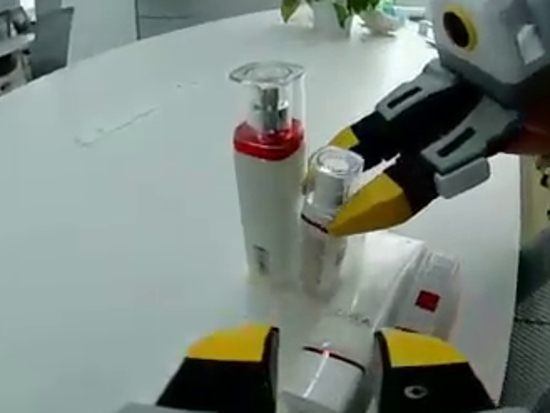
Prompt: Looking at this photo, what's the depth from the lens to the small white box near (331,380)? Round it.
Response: I'd say 7 in.

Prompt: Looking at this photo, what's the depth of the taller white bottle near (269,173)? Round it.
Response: I'd say 8 in.

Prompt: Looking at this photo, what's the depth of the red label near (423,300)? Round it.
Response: I'd say 9 in.

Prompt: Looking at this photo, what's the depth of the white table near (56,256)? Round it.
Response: I'd say 12 in.

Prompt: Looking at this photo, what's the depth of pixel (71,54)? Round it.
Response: I'd say 92 in.

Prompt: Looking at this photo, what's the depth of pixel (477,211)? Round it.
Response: I'd say 13 in.

